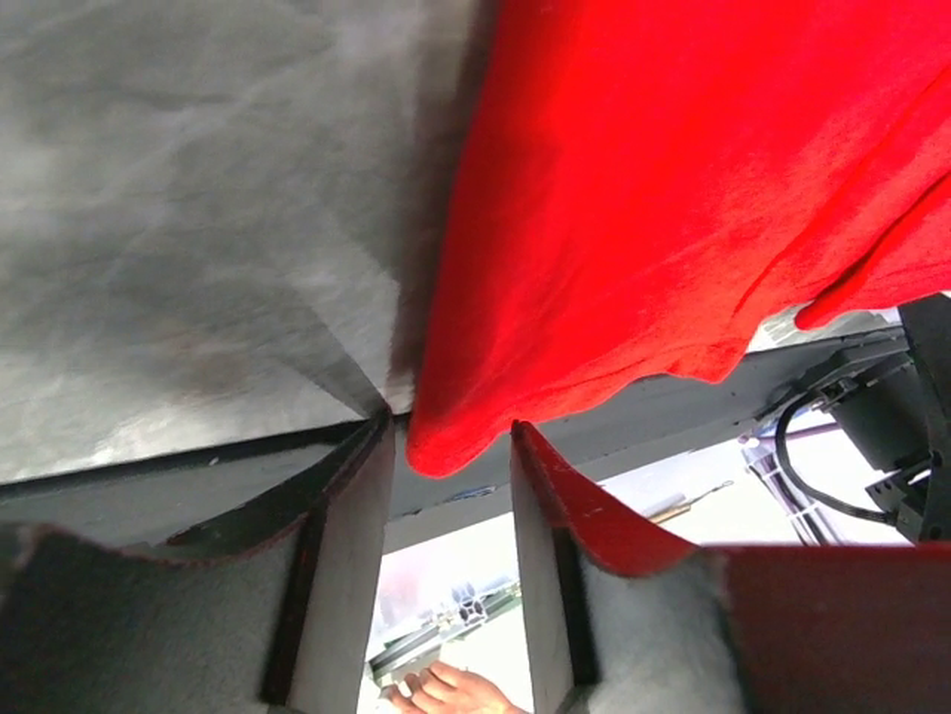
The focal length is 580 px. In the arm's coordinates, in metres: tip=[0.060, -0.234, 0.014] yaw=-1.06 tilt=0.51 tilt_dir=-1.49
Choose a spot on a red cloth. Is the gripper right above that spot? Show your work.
Red cloth: pixel (688, 170)
Spot straight below the gripper: (450, 429)
Gap right in the image ~ 0.053 m
Gap up in the image ~ 0.063 m
Image right, in the arm's axes = (cos(yaw), sin(yaw)) = (cos(-1.06), sin(-1.06)) = (0.489, -0.872)
Image up, in the arm's axes = (-sin(yaw), cos(yaw)) = (0.872, 0.489)
Move = gap right * image right + gap up * image up = 0.053 * (0.489, -0.872) + 0.063 * (0.872, 0.489) = (0.081, -0.015) m
New position = tip + move = (0.060, -0.234) + (0.081, -0.015) = (0.141, -0.249) m
Distance to move = sqrt(0.081**2 + (-0.015)**2) = 0.082 m
Lined up (within 0.02 m)? 0.082 >= 0.02, so no
